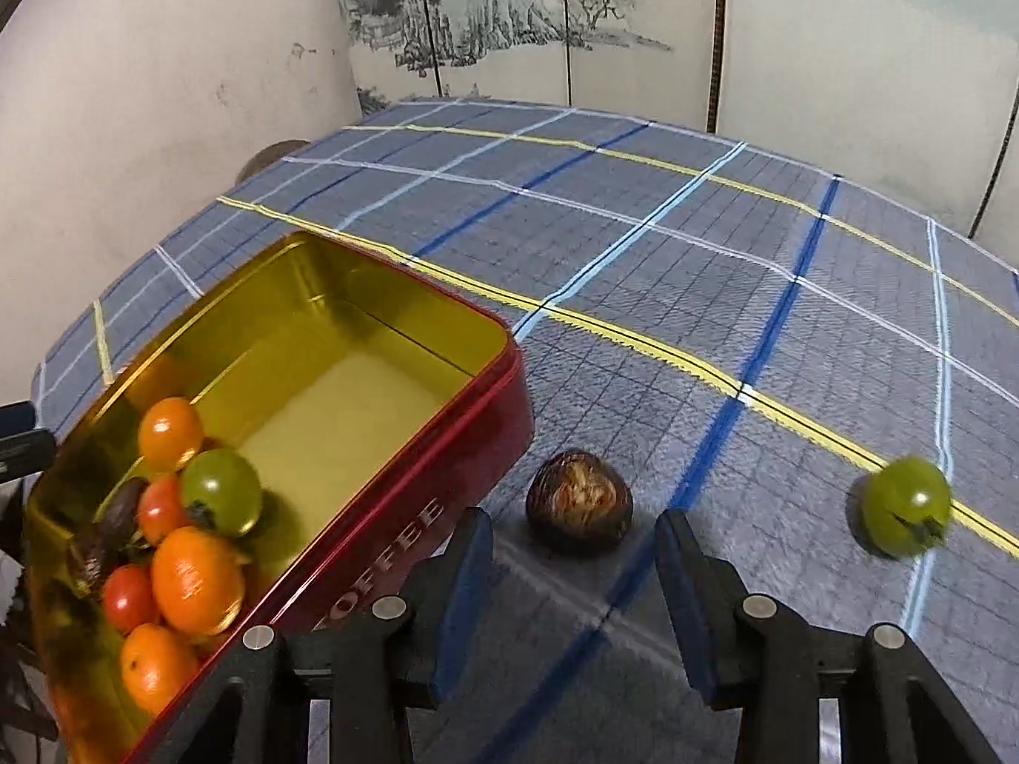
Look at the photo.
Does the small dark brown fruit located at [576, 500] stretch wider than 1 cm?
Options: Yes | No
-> Yes
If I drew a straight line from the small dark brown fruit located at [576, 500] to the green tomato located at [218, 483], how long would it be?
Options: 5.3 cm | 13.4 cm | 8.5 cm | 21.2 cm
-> 13.4 cm
